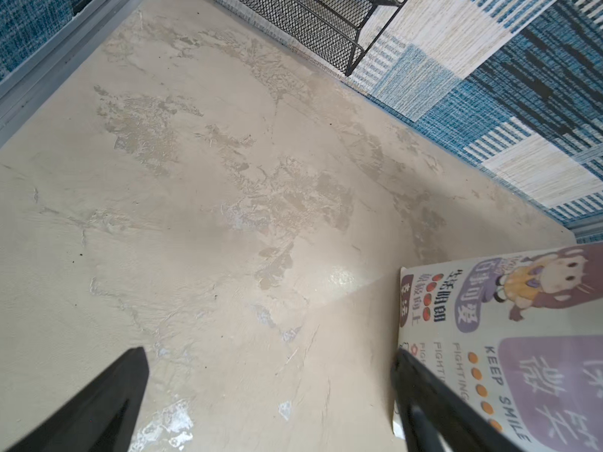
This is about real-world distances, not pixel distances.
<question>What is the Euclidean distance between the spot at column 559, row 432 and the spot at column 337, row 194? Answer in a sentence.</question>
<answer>The vector from the spot at column 559, row 432 to the spot at column 337, row 194 has a length of 0.305 m.</answer>
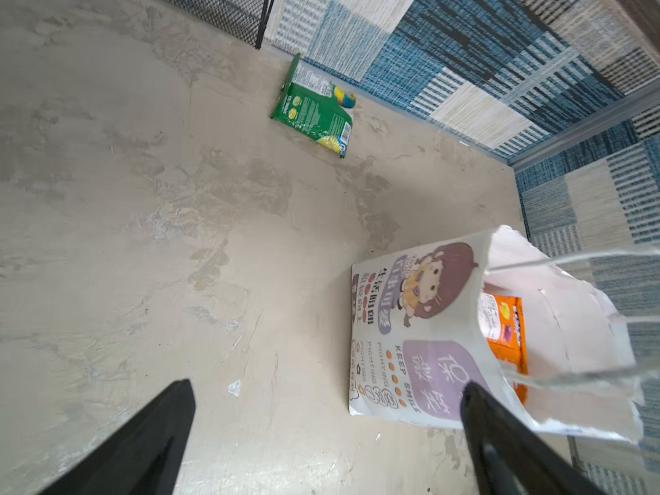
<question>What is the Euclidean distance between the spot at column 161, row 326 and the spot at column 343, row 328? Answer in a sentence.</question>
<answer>The vector from the spot at column 161, row 326 to the spot at column 343, row 328 has a length of 0.247 m.</answer>
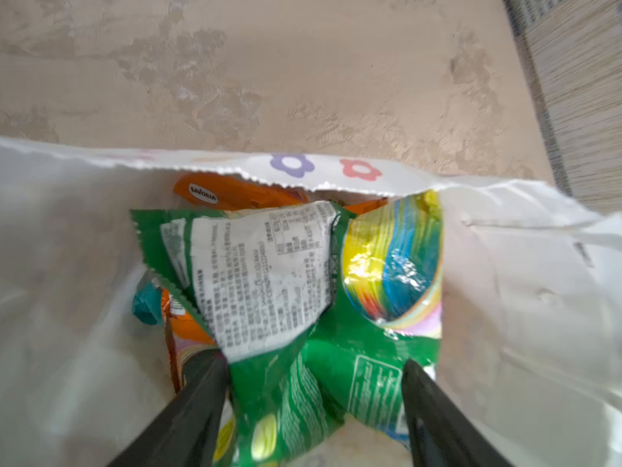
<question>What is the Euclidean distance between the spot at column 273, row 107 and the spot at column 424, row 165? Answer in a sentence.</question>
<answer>The vector from the spot at column 273, row 107 to the spot at column 424, row 165 has a length of 0.232 m.</answer>
